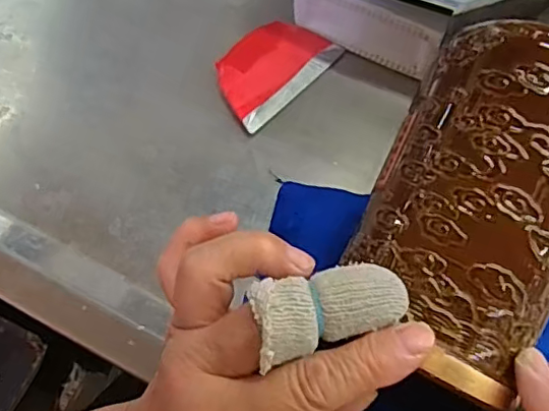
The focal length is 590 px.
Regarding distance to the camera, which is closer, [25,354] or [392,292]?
[392,292]

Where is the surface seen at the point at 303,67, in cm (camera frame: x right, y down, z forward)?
(2.0, -9.5, 40.2)

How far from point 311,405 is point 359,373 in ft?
0.063

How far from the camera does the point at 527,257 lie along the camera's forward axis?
221 millimetres

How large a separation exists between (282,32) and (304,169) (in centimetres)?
10.3

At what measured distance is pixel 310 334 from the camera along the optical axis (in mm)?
199

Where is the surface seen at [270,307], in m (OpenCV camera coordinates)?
(-0.001, 0.034, 0.195)

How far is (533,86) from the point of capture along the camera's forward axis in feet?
0.745

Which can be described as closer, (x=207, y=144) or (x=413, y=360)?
(x=413, y=360)

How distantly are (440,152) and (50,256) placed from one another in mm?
238

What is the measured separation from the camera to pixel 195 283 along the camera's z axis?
21.6 centimetres

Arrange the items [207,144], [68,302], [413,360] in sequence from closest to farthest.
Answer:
[413,360], [68,302], [207,144]

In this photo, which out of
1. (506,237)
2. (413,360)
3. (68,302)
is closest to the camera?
(413,360)

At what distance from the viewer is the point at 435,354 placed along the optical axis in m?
0.210

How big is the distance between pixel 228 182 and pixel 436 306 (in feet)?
0.611

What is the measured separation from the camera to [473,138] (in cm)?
22.9

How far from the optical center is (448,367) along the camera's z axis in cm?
21.1

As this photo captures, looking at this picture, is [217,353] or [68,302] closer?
[217,353]

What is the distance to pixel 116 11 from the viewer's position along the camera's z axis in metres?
0.677

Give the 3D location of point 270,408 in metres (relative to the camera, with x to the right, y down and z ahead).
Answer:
(-0.001, 0.069, 0.199)

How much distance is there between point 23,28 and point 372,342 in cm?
58.8

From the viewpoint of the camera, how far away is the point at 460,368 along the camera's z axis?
21.1 cm

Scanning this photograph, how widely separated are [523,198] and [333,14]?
0.731 ft
